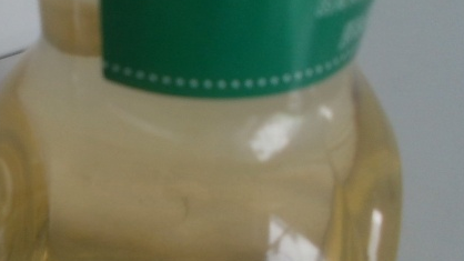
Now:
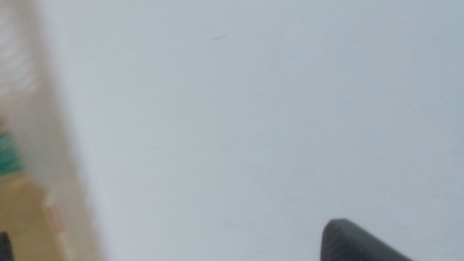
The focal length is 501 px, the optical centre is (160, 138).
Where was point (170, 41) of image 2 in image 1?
hidden
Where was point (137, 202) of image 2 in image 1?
hidden
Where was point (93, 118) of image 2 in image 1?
hidden
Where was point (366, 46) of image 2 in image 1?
[426, 87]
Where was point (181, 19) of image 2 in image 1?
hidden
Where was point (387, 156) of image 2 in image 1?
[451, 196]
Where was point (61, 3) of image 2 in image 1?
hidden
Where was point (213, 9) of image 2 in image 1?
hidden
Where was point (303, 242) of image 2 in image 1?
out of view
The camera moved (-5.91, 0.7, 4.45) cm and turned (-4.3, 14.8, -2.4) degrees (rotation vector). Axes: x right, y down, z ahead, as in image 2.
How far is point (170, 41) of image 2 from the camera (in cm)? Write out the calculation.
Same point in image 1: hidden, so can't triangulate
Depth by eye ≈ 40.5 cm
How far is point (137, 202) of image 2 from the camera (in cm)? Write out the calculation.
Same point in image 1: hidden, so can't triangulate
Depth by eye ≈ 36.8 cm
